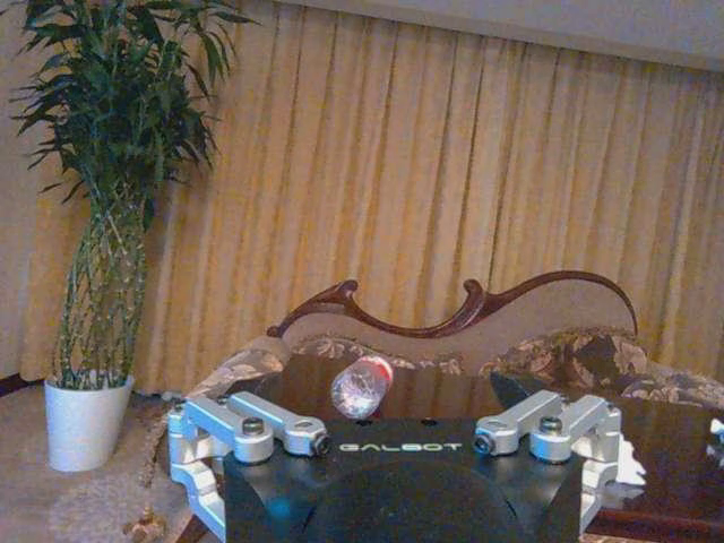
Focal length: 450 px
How far off is the point at column 703, row 321 from whoever took this picture?
Answer: 2.64 m
the camera and the point at column 175, row 201 less than 2 m apart?
Answer: no
Estimate how far the point at column 672, row 321 lies from the point at column 241, row 200 in the physical scene.
Answer: 2.59 m
